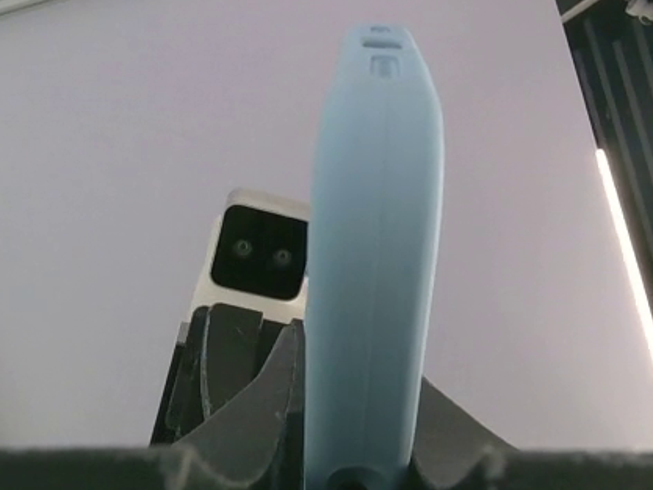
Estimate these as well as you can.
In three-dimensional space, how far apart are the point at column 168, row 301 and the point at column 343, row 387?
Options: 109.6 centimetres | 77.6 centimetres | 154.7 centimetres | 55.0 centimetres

77.6 centimetres

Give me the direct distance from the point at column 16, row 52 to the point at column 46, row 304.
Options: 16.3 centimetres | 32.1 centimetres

32.1 centimetres

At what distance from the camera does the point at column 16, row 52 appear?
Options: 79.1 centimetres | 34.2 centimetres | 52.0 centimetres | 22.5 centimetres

79.1 centimetres

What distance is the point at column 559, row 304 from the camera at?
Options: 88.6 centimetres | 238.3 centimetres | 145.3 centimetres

88.6 centimetres

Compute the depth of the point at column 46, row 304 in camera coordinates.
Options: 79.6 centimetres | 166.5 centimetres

79.6 centimetres

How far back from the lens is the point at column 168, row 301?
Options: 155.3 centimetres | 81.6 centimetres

81.6 centimetres

